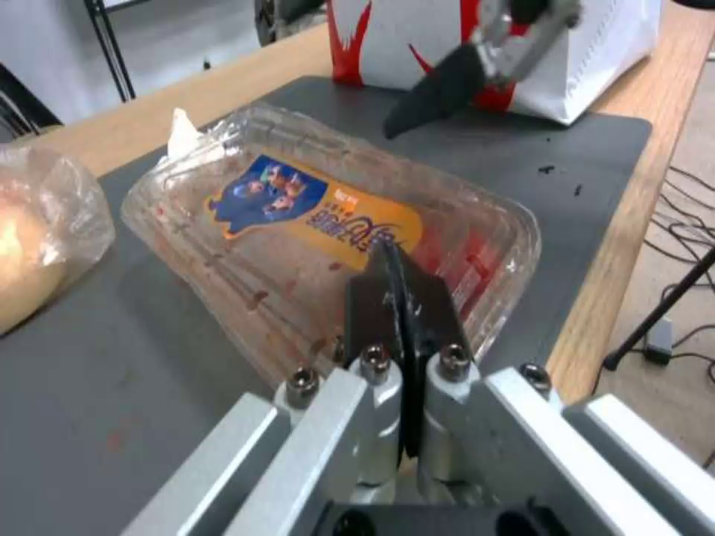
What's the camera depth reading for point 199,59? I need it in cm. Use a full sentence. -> Point 199,59 sits 284.8 cm from the camera.
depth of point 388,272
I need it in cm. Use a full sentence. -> The depth of point 388,272 is 12.5 cm.
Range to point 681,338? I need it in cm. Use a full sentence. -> From the lens, point 681,338 is about 100.7 cm away.
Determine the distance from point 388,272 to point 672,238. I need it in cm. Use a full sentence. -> In the real scene, point 388,272 and point 672,238 are separated by 164.3 cm, point to point.
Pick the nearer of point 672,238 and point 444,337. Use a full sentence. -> Out of point 672,238 and point 444,337, closest to the camera is point 444,337.
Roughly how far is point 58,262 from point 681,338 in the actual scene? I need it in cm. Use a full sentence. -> The vector from point 58,262 to point 681,338 has a length of 135.7 cm.
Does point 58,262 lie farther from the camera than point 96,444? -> Yes.
